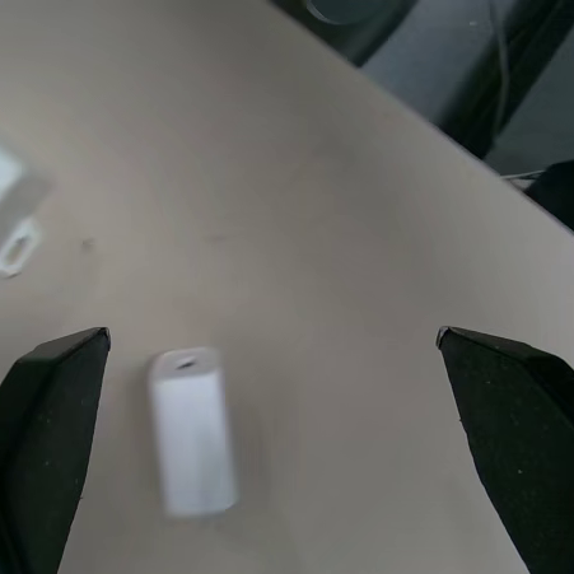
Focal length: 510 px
What's the grasp width for the white charger? (in inches) Roughly is fine. Answer: 1
Whats the length of the white charger
(in inches) Roughly is fine. Answer: 2
How far off is the white charger from whoever took this picture? (in inches) Roughly is fine. Answer: 7
